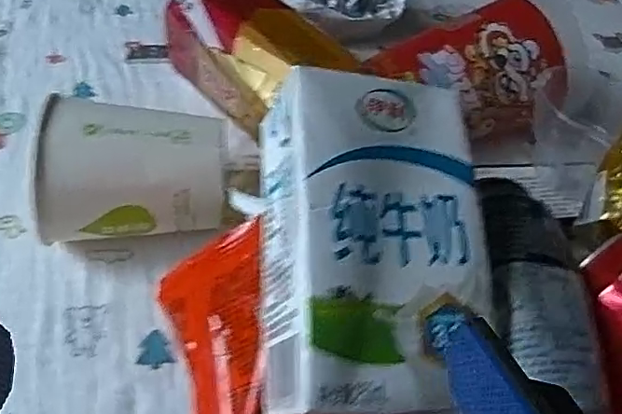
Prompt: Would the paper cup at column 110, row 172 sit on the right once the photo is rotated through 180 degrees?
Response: yes

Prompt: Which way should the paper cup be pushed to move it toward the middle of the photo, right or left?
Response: right

